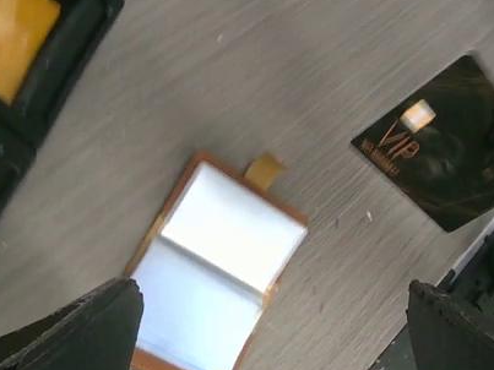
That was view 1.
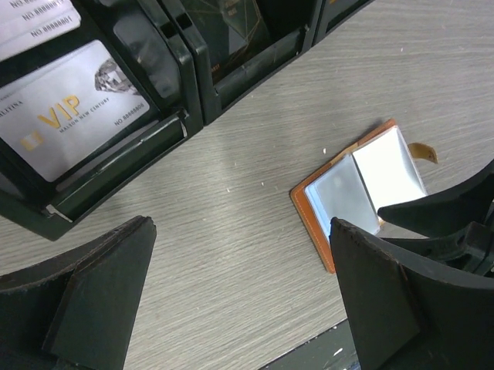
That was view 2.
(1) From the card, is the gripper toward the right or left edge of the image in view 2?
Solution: right
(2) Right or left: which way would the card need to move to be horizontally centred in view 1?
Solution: left
